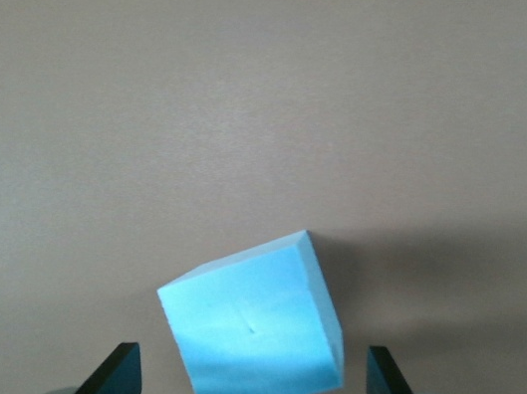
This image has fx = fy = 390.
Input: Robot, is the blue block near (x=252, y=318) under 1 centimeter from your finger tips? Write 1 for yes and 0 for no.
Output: 0
